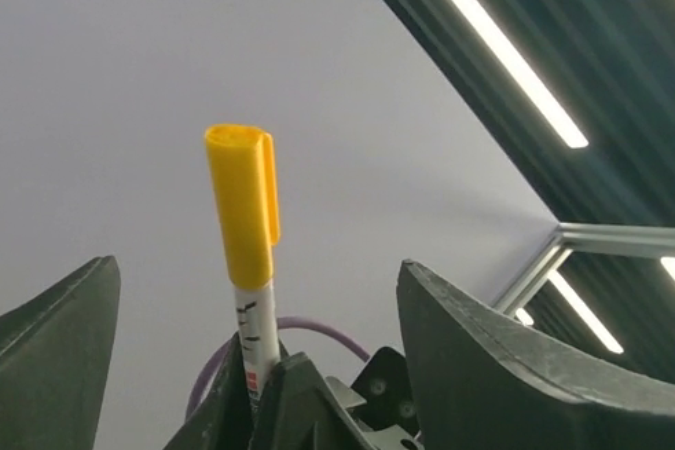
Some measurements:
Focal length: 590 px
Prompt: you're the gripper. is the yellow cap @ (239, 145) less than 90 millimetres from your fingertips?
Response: yes

